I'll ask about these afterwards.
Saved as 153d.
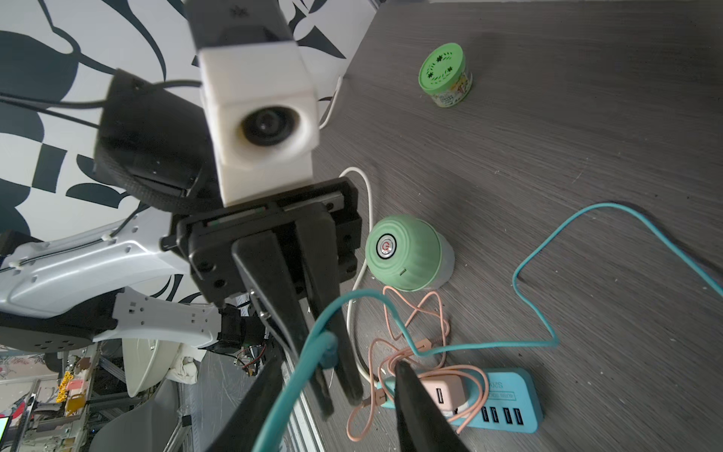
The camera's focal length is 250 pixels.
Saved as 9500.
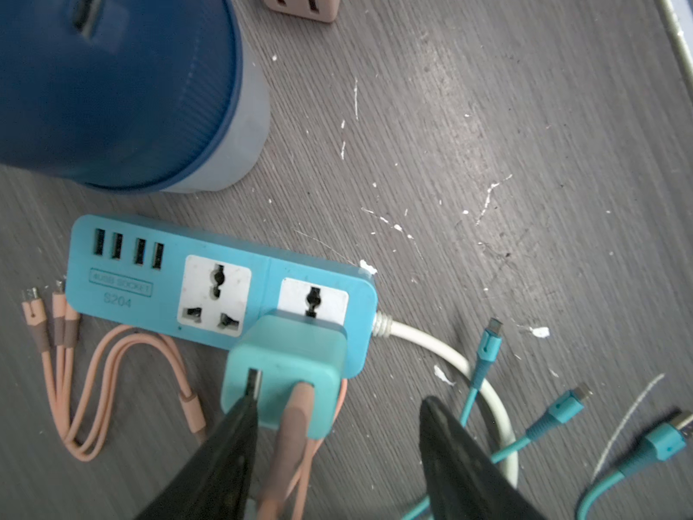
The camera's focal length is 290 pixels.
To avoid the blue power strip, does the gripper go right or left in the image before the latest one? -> left
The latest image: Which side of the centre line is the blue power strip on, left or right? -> left
